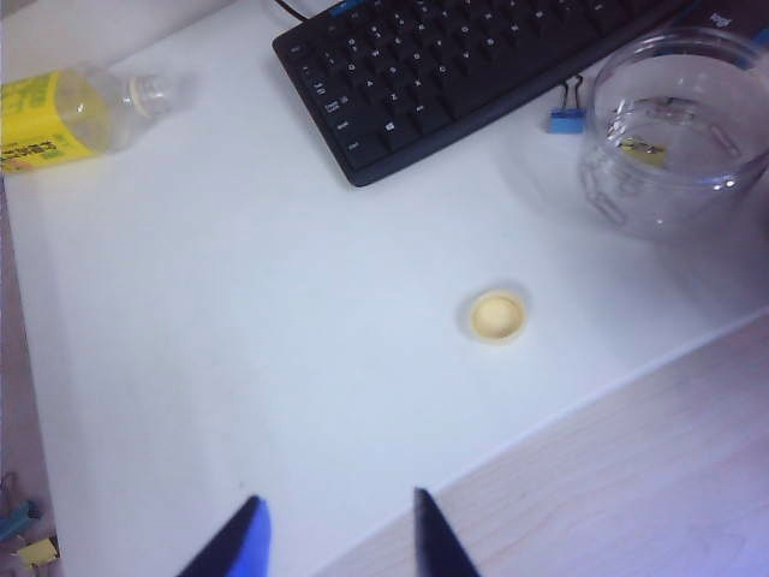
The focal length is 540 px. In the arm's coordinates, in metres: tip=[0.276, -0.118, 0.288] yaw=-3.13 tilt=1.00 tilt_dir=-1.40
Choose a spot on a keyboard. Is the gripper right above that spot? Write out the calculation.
Keyboard: pixel (397, 78)
Where the gripper would land: (472, 554)
Gap right in the picture: about -0.036 m
Gap up in the picture: about 0.299 m
Picture right, in the arm's axes = (cos(yaw), sin(yaw)) = (cos(-3.13), sin(-3.13)) = (-1.000, -0.012)
Picture up, in the arm's axes = (-sin(yaw), cos(yaw)) = (0.012, -1.000)
Move = gap right * picture right + gap up * picture up = -0.036 * (-1.000, -0.012) + 0.299 * (0.012, -1.000) = (0.040, -0.299) m
Target = tip + move = (0.276, -0.118) + (0.040, -0.299) = (0.316, -0.417) m
Length of the move = sqrt(0.040^2 + (-0.299)^2) = 0.302 m
Lined up (within 0.02 m)? 0.302 >= 0.02, so no
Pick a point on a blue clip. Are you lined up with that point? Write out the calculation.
Blue clip: pixel (567, 120)
Where the gripper would land: (472, 554)
Gap right in the picture: about 0.077 m
Gap up in the picture: about 0.259 m
Picture right, in the arm's axes = (cos(yaw), sin(yaw)) = (cos(-3.13), sin(-3.13)) = (-1.000, -0.012)
Picture up, in the arm's axes = (-sin(yaw), cos(yaw)) = (0.012, -1.000)
Move = gap right * picture right + gap up * picture up = 0.077 * (-1.000, -0.012) + 0.259 * (0.012, -1.000) = (-0.074, -0.260) m
Target = tip + move = (0.276, -0.118) + (-0.074, -0.260) = (0.202, -0.378) m
Length of the move = sqrt((-0.074)^2 + (-0.260)^2) = 0.270 m
Lined up (within 0.02 m)? 0.270 >= 0.02, so no
